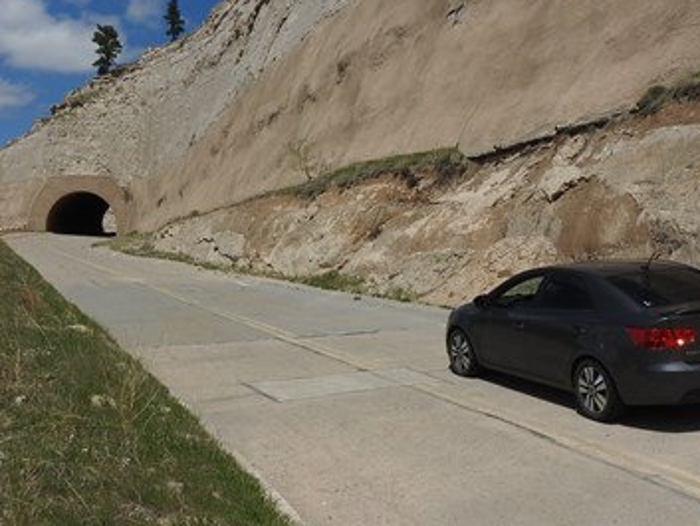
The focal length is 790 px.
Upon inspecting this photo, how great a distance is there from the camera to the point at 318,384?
9500 mm

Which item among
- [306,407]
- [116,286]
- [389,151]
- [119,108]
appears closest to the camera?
[306,407]

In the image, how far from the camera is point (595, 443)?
277 inches

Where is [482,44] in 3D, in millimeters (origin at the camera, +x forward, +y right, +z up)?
(23821, 3843, 6412)

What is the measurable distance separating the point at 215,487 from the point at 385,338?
743 cm

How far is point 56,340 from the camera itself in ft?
34.6

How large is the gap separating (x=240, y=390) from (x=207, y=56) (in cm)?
5325

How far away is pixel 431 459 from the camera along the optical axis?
21.9ft

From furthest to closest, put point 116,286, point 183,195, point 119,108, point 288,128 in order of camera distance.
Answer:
1. point 119,108
2. point 183,195
3. point 288,128
4. point 116,286

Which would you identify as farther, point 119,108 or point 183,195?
point 119,108

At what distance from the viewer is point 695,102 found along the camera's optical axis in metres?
15.3

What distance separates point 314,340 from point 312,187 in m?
15.8

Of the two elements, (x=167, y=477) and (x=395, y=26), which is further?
(x=395, y=26)

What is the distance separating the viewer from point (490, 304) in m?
9.55

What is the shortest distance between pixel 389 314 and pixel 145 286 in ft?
28.9

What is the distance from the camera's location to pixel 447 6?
87.5 feet

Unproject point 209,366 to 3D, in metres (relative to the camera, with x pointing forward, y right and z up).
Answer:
(10.67, -1.92, -1.40)

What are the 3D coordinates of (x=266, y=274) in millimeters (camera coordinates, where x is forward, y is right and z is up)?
(26155, -2784, -390)

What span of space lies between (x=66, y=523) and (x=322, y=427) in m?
3.31

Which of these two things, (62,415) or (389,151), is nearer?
(62,415)

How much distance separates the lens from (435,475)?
20.6ft

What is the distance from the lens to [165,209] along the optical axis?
52538 mm

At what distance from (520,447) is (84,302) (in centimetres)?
1264
